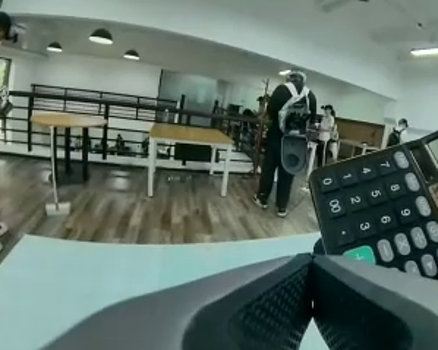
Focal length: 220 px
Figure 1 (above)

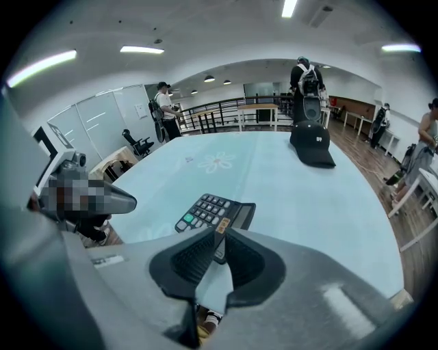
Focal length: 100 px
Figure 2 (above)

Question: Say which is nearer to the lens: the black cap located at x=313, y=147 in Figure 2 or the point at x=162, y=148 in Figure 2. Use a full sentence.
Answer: For the black cap located at x=313, y=147 in Figure 2 versus the point at x=162, y=148 in Figure 2, closer to the camera is the black cap located at x=313, y=147 in Figure 2.

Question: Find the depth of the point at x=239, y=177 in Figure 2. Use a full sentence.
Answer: The point at x=239, y=177 in Figure 2 is at a depth of 0.32m.

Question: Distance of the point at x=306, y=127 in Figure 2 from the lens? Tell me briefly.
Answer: The point at x=306, y=127 in Figure 2 sits 0.32m from the camera.

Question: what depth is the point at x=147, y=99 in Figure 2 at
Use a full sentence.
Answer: The camera sees the point at x=147, y=99 in Figure 2 at a depth of 2.55m.

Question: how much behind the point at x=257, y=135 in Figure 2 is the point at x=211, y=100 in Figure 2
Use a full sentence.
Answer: The depth of the point at x=211, y=100 in Figure 2 exceeds that of the point at x=257, y=135 in Figure 2 by 5.94m.

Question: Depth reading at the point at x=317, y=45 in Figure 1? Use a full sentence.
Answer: The estimated depth of the point at x=317, y=45 in Figure 1 from the camera is 3.54m.

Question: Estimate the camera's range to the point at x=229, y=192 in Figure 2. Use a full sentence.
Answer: The estimated depth of the point at x=229, y=192 in Figure 2 from the camera is 0.28m.

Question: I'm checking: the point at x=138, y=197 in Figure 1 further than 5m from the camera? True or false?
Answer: False.

